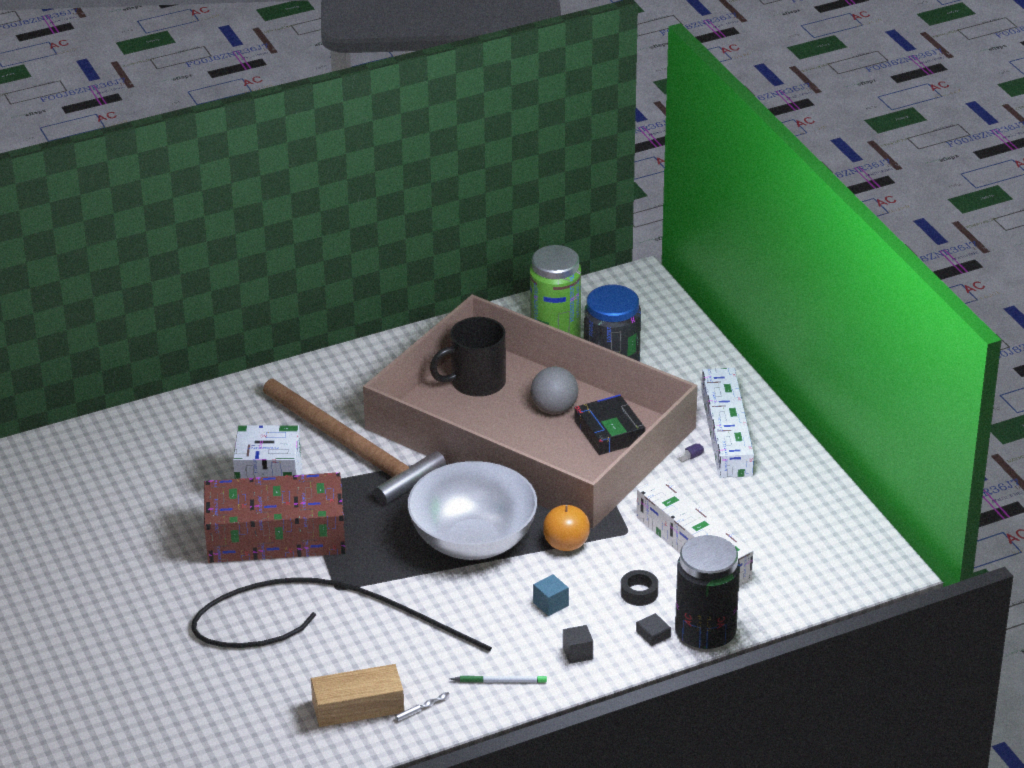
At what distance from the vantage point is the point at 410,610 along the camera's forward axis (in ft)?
11.928

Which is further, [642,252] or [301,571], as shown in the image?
[642,252]

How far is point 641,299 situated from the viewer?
13.721 feet

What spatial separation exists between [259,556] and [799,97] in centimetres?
242.7

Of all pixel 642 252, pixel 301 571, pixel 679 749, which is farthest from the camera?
pixel 642 252

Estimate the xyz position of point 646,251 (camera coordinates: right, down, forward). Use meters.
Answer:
(0.256, -0.252, 5.383)

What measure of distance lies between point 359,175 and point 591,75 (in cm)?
37.7

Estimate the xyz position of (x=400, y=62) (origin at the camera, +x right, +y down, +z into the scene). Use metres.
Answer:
(-0.157, -0.452, 3.984)

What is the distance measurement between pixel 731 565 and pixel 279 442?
668 millimetres

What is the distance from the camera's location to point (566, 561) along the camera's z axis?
372.0 cm

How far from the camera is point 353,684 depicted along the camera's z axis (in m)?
3.484

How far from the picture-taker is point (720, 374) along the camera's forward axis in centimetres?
397.1

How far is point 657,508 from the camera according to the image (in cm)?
373.3

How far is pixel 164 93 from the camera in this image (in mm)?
5847

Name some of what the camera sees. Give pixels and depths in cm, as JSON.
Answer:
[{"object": "jar", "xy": [556, 288], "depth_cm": 399.4}, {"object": "box", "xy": [727, 423], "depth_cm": 388.4}]

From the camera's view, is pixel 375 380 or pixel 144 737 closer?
pixel 144 737

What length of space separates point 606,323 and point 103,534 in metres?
0.756

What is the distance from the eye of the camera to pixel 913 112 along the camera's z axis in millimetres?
5765
